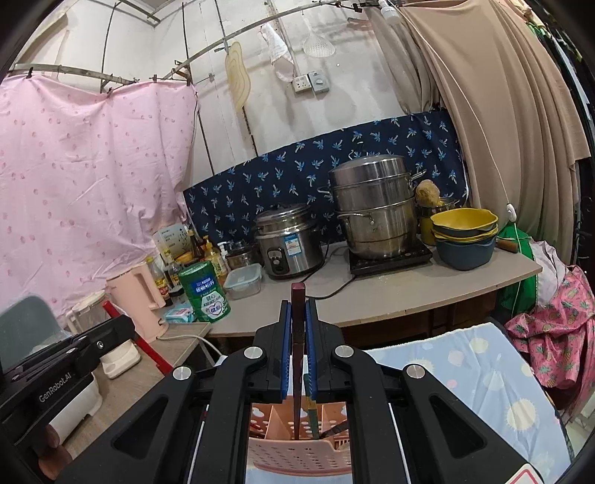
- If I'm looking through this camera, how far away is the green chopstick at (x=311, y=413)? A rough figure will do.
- Approx. 144 mm
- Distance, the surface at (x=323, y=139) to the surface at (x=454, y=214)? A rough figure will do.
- Approx. 643 mm
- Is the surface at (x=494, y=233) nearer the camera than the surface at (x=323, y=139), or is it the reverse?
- The surface at (x=494, y=233)
